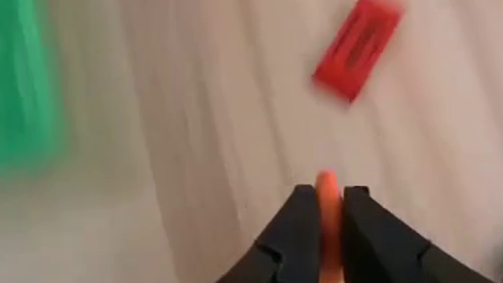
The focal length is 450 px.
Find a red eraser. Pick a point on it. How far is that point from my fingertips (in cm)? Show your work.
Where the fingertips would meet: at (336, 203), depth ≈ 10.9 cm
Red eraser: at (363, 36), depth ≈ 20.5 cm
Ahead = object depth - fingertip depth = 20.5 - 10.9 = 9.6 cm
Right of the fingertips ≈ 2.2 cm
Down from the fingertips ≈ -6.0 cm
Straight-line distance = √(ahead² + right² + down²) = √(9.6² + 2.2² + (-6.0)²) = 11.5 cm
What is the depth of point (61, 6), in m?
0.20
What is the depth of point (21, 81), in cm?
18.4
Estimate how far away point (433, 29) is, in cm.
21.4
